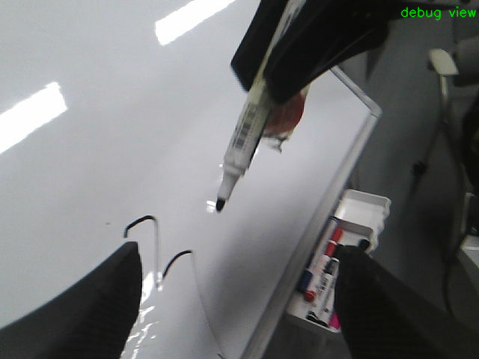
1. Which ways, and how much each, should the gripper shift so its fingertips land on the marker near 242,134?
3 millimeters to the right / 22 millimeters up / 78 millimeters forward
